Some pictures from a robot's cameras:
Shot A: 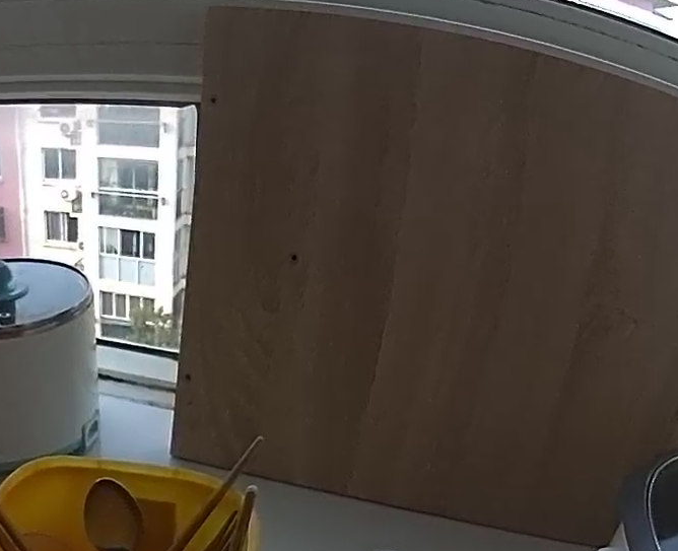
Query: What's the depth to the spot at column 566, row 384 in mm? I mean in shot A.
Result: 515 mm.
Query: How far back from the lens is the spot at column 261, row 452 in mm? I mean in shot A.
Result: 548 mm.
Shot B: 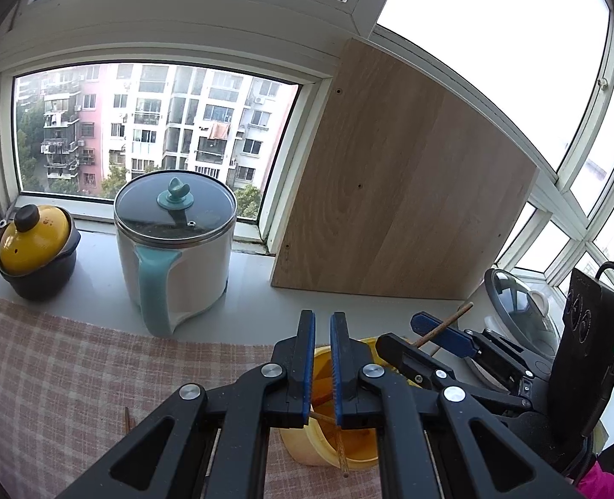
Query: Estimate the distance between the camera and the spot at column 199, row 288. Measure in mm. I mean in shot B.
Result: 312 mm.
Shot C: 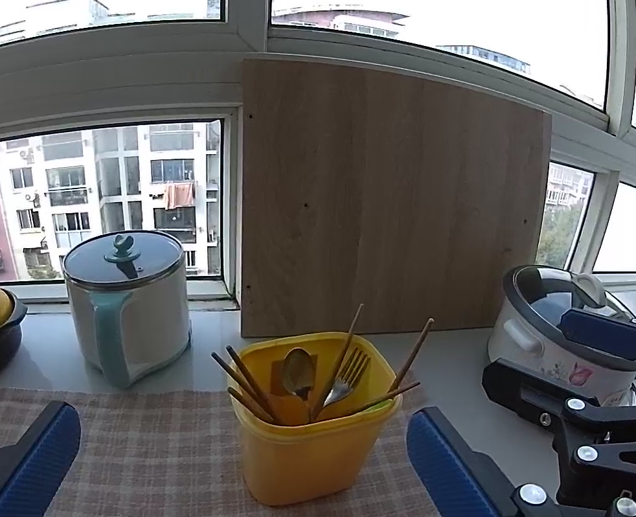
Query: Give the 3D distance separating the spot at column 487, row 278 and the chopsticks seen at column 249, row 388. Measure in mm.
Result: 523 mm.
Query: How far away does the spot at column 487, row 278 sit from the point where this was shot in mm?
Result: 676 mm.
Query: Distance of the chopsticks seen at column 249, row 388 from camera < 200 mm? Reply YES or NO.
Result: NO.
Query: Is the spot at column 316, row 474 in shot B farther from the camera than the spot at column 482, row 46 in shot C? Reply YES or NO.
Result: NO.
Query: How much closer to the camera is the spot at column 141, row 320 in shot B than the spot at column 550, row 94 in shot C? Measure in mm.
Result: 392 mm.
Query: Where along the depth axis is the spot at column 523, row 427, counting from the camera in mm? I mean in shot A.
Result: 525 mm.
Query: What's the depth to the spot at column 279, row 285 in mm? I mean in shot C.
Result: 586 mm.
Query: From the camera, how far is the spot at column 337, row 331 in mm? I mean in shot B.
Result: 101 mm.
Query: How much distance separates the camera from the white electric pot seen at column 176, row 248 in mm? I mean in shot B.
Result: 252 mm.
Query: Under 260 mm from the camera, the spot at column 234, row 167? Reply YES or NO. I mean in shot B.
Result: NO.
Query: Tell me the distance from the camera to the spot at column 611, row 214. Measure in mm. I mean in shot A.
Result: 487 mm.
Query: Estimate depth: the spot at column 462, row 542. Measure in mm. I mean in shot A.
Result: 521 mm.
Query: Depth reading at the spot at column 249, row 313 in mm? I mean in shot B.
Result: 394 mm.
